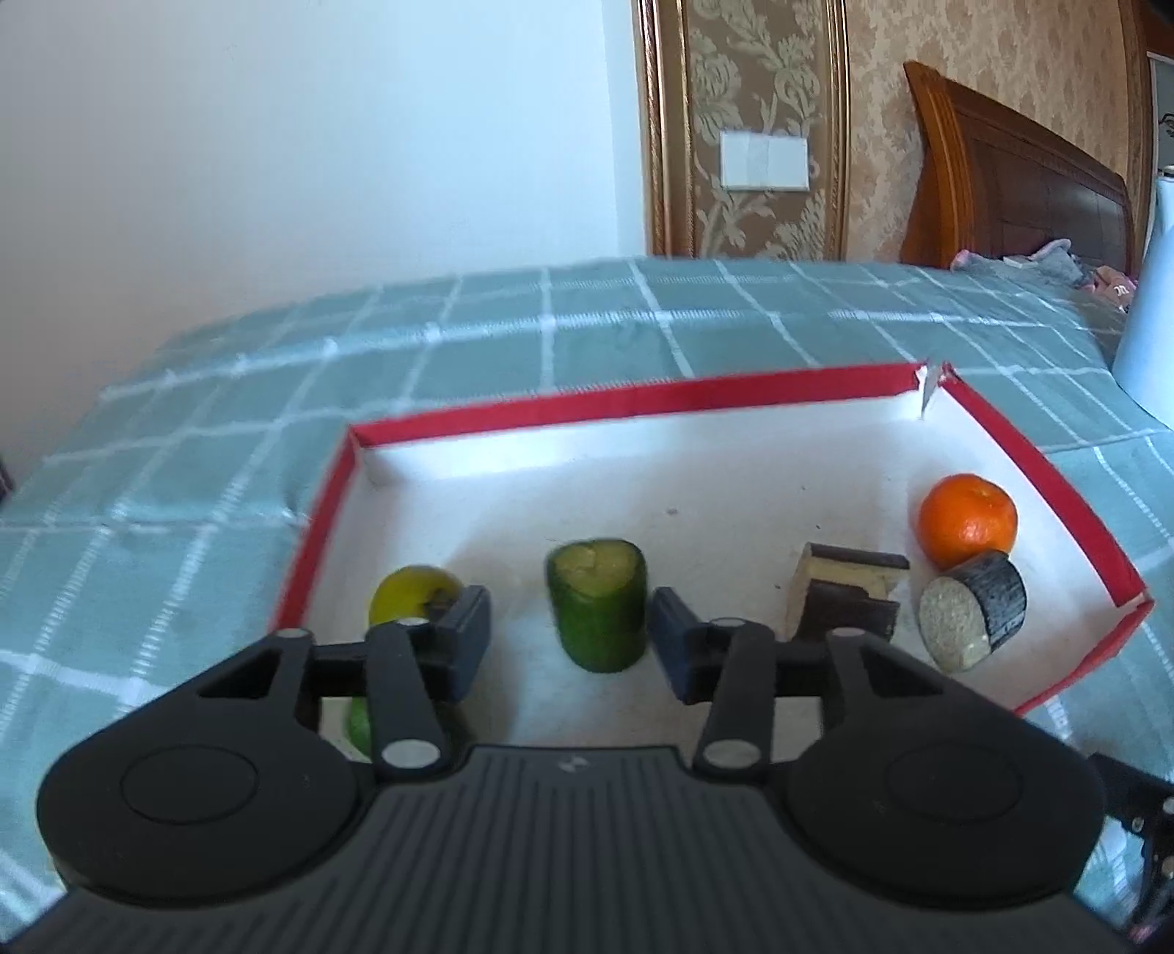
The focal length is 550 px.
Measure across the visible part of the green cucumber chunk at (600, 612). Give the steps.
Physical size ≈ 4.3 cm
Opposite edges: (593, 539), (606, 673)
Size in pixels = sqrt((606 - 593)^2 + (673 - 539)^2) = 135 px
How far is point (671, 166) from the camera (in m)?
0.678
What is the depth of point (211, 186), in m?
0.567
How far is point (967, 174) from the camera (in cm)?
76.1
